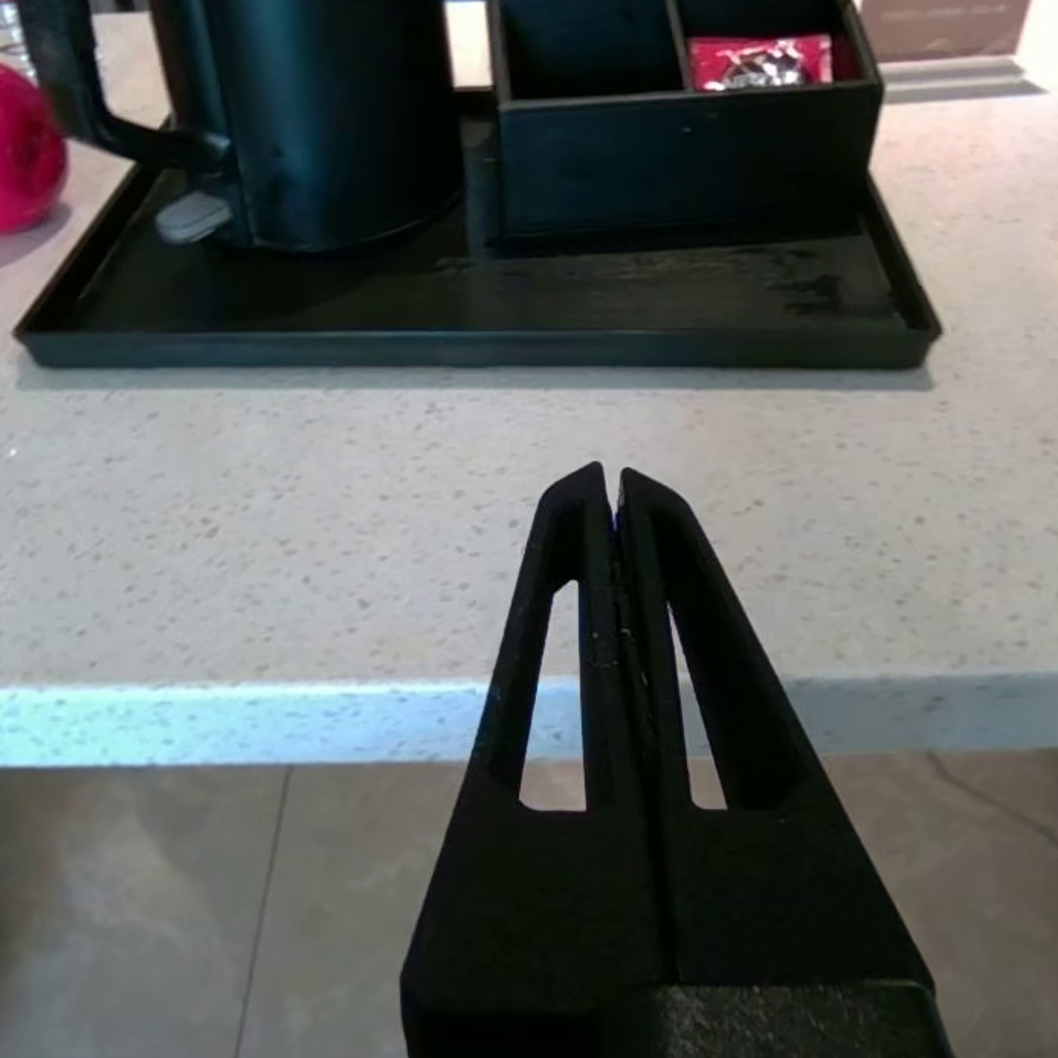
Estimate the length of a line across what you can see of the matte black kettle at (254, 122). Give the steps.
Physical span ≈ 17.0 cm
Edges: (60, 122), (457, 122)
Apparent span = 457 - 60 = 397 px
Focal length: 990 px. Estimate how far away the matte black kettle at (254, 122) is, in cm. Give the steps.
Distance = focal length × physical span / apparent span = 990 × 17.0 / 397 = 42.4 cm
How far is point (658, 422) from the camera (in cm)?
35.8
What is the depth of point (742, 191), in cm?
44.2
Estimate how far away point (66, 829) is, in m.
1.239
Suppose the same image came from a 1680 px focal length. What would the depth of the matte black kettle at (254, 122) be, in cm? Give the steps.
Distance = focal length × physical span / apparent span = 1680 × 17.0 / 397 = 71.9 cm
